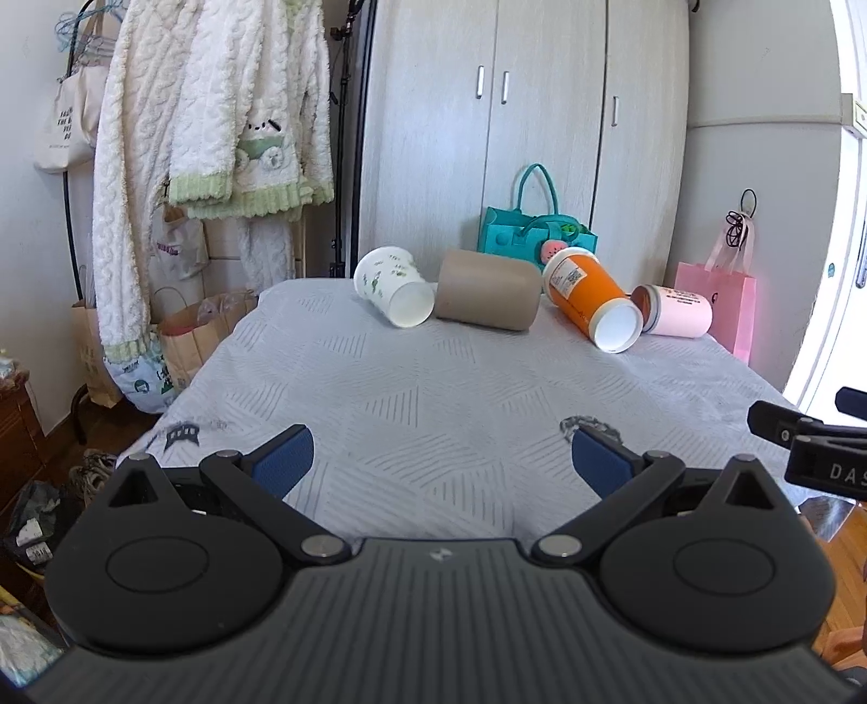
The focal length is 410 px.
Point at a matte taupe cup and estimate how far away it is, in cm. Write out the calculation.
Position in the image: (483, 289)
Edges: (439, 282), (539, 299)
Size in the image = sqrt((539 - 439)^2 + (299 - 282)^2) = 101 px
True size: about 10.2 cm
Depth = focal length * true size / size in the image = 410 * 10.2 / 101 = 41.4 cm
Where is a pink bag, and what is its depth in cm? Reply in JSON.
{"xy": [730, 289], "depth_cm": 83.5}
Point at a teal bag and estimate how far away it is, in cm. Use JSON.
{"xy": [510, 233], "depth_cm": 91.7}
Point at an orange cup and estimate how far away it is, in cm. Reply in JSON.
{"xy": [579, 287], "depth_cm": 42.4}
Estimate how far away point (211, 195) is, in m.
0.562
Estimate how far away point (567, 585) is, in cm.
4.7
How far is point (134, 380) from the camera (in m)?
0.901
